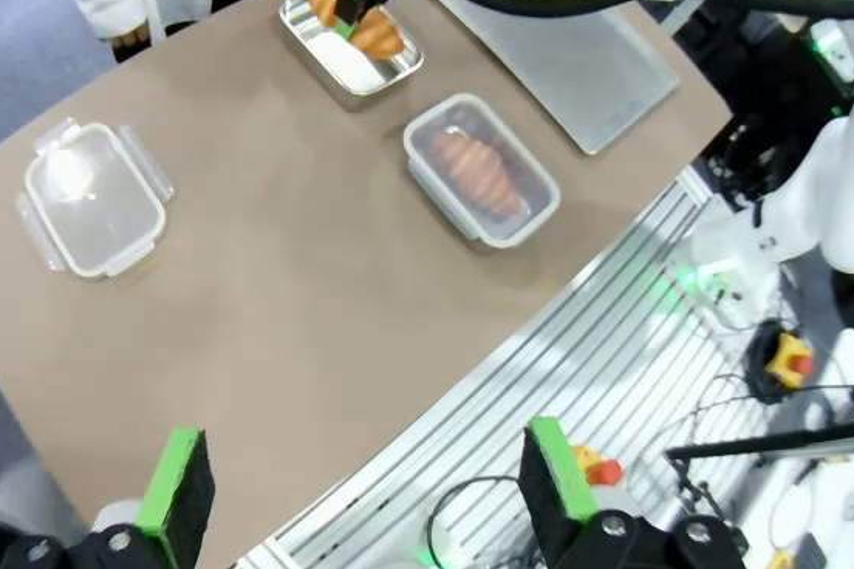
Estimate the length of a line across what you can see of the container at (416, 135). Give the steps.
Actual size ≈ 19.7 cm
Edge pixels: (424, 112), (531, 234)
Apparent size = sqrt((531 - 424)^2 + (234 - 112)^2) = 162 px
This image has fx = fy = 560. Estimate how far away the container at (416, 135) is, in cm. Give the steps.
Depth = focal length * actual size / apparent size = 560 * 19.7 / 162 = 68.1 cm
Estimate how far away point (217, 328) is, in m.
0.609
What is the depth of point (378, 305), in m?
0.648
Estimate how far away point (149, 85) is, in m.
0.674
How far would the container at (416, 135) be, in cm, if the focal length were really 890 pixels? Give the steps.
Depth = focal length * actual size / apparent size = 890 * 19.7 / 162 = 108.2 cm
